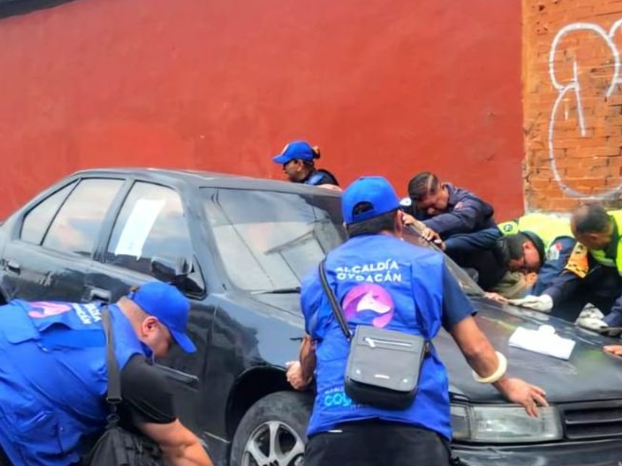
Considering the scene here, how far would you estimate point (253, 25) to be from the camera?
9.57m

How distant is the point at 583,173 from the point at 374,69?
217 cm

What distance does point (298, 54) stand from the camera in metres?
9.21

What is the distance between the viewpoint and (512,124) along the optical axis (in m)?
7.73

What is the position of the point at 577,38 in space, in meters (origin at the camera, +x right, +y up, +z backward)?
(2.01, 1.47, -7.33)

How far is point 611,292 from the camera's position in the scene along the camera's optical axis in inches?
221

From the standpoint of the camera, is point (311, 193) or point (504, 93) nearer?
point (311, 193)

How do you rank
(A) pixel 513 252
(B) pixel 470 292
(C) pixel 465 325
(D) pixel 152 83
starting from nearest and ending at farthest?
(C) pixel 465 325
(B) pixel 470 292
(A) pixel 513 252
(D) pixel 152 83

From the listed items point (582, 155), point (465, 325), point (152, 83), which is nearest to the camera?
point (465, 325)

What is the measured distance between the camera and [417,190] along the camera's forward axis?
6.03 meters

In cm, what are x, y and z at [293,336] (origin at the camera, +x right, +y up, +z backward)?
(-7, -41, -369)

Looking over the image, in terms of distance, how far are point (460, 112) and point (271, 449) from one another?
4966 mm

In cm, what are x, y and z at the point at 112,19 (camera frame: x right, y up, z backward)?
(-238, 256, -1112)

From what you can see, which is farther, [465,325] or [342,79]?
[342,79]

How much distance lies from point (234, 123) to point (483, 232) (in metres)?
4.59

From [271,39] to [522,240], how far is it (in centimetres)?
448

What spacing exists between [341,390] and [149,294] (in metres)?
0.67

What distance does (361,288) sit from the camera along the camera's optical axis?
3019 mm

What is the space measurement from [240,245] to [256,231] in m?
0.15

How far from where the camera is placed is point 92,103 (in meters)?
11.6

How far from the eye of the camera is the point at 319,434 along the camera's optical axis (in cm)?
293

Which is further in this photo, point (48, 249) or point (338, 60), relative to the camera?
point (338, 60)

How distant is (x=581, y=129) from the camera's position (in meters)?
7.34
